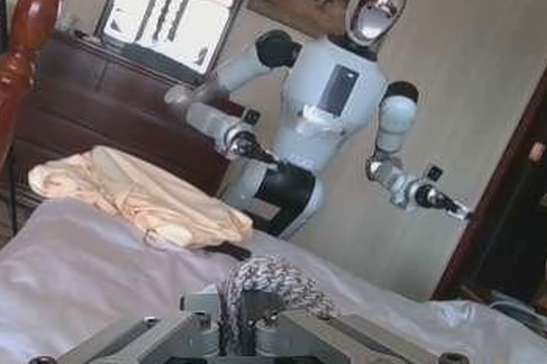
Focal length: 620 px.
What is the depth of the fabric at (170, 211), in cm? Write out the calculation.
True size ≈ 47.2 cm
Edges: (53, 161), (241, 242)
Size in the image = √((241 - 53)² + (242 - 161)²) = 205 px
Distance from the camera = focal length × true size / size in the image = 620 × 47.2 / 205 = 142.8 cm
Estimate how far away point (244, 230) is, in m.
1.42
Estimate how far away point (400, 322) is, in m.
1.49
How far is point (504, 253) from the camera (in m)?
3.58
